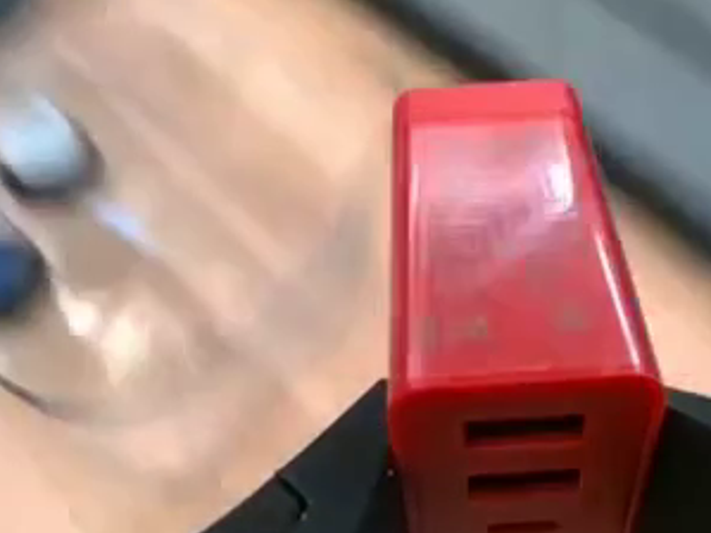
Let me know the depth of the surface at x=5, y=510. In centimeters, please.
31.1 cm
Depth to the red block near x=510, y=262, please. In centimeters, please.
8.5 cm
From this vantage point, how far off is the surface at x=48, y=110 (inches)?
15.3 in
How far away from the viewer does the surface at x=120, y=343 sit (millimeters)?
351 mm
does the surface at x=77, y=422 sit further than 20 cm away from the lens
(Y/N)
Y
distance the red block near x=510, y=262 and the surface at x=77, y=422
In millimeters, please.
285 mm
